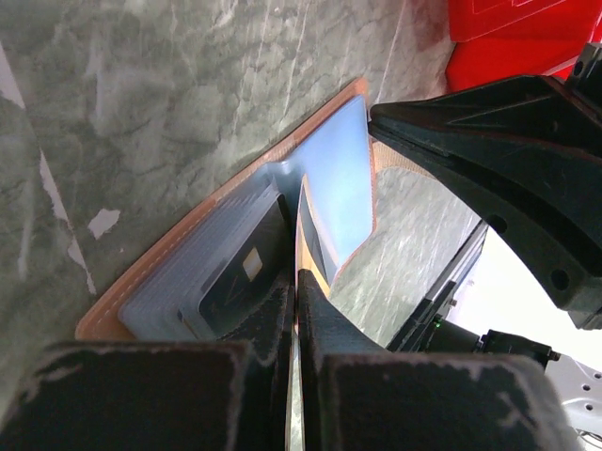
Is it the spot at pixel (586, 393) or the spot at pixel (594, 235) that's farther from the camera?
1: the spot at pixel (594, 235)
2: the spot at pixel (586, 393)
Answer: 2
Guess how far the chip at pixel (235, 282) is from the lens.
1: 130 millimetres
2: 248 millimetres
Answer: 1
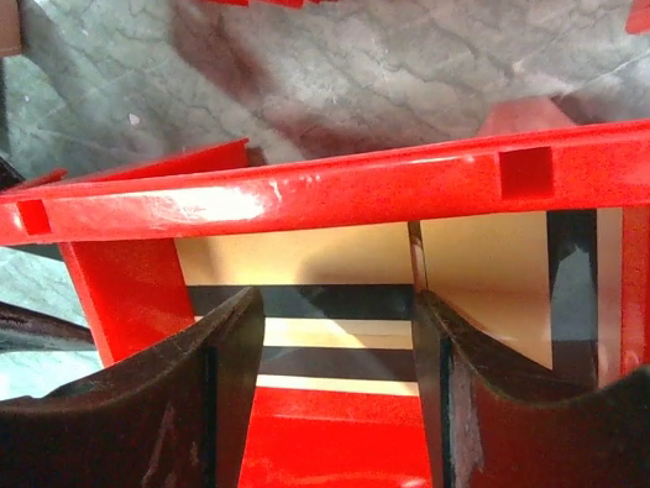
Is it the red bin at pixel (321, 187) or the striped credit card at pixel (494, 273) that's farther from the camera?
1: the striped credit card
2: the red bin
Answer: 1
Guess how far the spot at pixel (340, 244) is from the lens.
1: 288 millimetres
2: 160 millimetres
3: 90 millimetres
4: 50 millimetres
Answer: 2
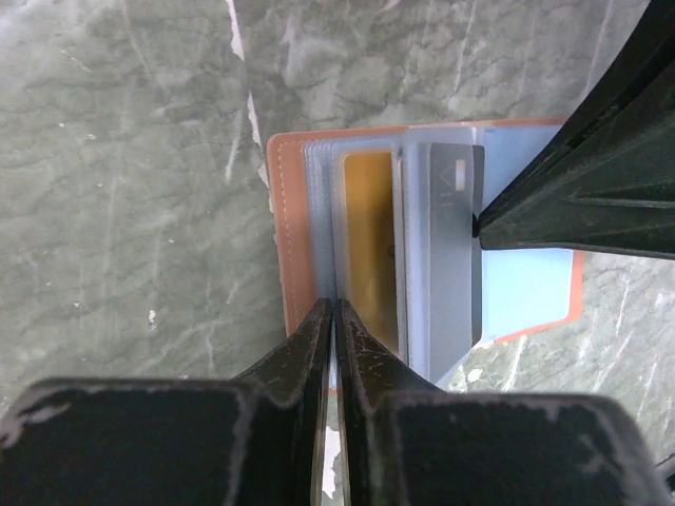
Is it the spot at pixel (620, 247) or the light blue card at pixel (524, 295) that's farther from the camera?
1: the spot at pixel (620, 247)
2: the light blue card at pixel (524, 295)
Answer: 2
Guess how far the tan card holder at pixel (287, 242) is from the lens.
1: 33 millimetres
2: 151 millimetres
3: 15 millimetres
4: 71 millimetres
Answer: 2
